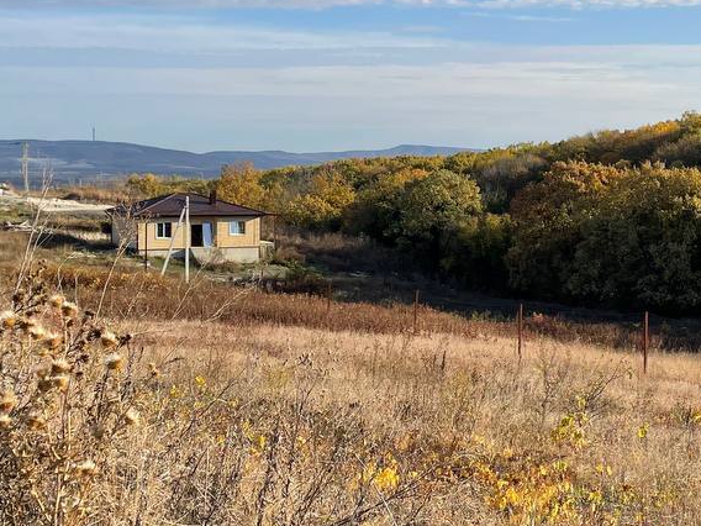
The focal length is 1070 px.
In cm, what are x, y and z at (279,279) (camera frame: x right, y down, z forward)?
(-252, 60, 3928)

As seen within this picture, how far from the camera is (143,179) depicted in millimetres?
58440

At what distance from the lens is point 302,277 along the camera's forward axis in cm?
4128

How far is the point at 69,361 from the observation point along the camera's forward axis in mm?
4191

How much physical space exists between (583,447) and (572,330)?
17.7 m

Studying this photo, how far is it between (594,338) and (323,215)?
3458cm

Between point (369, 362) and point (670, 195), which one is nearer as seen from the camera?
point (369, 362)

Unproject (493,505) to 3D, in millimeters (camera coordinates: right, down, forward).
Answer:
(829, 1403, 6177)

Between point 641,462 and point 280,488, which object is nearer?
point 280,488

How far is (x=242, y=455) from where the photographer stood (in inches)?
213

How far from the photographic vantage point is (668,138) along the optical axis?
52.6 metres

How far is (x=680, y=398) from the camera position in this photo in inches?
548

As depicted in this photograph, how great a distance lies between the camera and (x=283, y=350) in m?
15.6

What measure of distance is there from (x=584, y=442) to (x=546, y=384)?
2.42m

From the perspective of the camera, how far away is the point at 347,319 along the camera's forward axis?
938 inches

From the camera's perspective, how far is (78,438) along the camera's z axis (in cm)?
390

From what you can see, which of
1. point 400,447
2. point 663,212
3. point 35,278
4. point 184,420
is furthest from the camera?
point 663,212

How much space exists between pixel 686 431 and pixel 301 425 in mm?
4913

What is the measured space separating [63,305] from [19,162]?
1.40 metres

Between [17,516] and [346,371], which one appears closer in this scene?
[17,516]

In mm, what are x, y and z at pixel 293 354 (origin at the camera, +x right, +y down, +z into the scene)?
(-741, 1217, 14377)

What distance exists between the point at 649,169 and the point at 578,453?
33170 millimetres

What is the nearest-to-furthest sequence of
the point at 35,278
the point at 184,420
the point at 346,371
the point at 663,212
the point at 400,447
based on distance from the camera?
the point at 35,278
the point at 184,420
the point at 400,447
the point at 346,371
the point at 663,212
